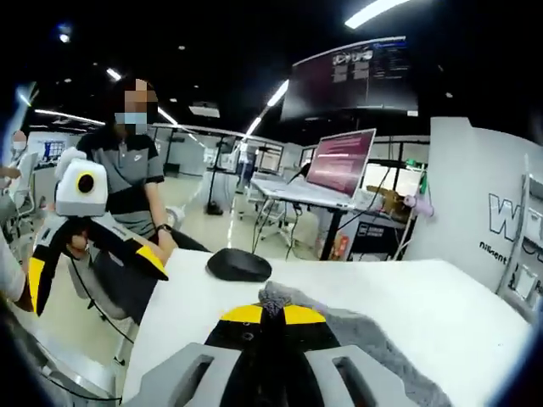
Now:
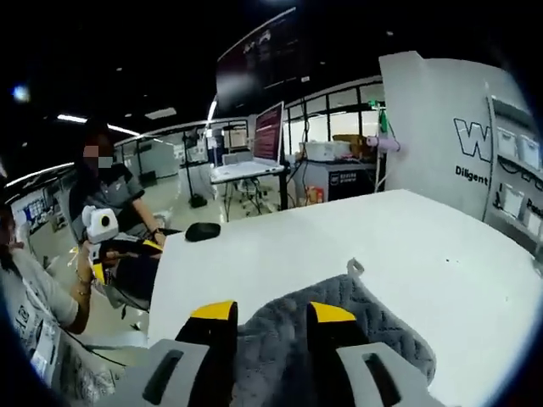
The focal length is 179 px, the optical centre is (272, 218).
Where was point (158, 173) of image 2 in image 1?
[182, 168]
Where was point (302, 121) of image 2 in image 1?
hidden
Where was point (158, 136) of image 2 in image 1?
[194, 133]
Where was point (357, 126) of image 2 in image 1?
[390, 182]
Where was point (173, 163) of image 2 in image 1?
[200, 164]
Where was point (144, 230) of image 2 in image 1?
[147, 221]
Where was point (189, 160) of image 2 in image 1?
[218, 166]
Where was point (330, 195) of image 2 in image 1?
[354, 245]
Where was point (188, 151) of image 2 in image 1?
[220, 156]
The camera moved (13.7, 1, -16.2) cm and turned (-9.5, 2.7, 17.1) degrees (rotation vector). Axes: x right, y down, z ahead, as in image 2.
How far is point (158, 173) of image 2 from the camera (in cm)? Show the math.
Match in image 1: (182, 168)
Lens distortion: too large to triangulate
Estimated depth ≈ 497.9 cm
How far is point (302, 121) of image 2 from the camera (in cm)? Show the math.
Match in image 1: hidden, so can't triangulate
Estimated depth ≈ 463.4 cm
